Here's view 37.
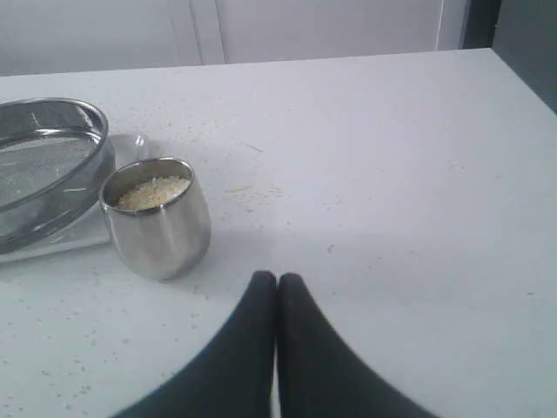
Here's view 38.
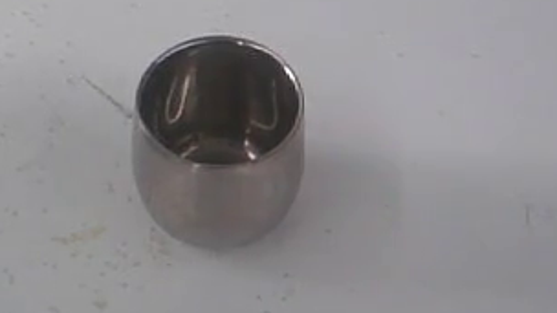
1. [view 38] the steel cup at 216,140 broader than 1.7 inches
Yes
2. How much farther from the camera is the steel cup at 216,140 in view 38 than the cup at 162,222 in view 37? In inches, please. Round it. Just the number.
5
